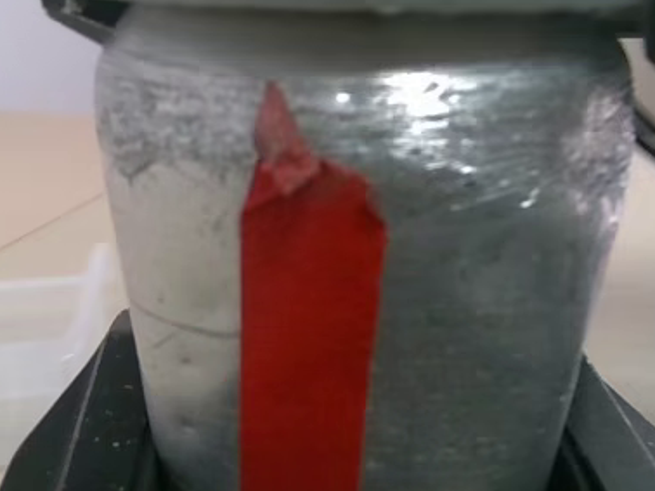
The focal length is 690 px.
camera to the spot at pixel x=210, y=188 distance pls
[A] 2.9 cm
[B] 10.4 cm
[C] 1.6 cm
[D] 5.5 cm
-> D
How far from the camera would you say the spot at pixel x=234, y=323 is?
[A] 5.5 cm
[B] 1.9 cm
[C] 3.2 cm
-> A
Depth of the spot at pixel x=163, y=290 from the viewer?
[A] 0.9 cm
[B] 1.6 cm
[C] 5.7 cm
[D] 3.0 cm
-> C
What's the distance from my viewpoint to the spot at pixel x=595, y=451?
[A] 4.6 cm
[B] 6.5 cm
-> B
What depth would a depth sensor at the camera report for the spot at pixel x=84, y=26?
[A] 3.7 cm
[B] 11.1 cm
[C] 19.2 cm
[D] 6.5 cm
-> D
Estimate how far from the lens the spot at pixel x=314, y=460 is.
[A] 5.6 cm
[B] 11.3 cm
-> A
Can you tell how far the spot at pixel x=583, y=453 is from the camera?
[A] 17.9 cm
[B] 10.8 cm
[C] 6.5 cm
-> C
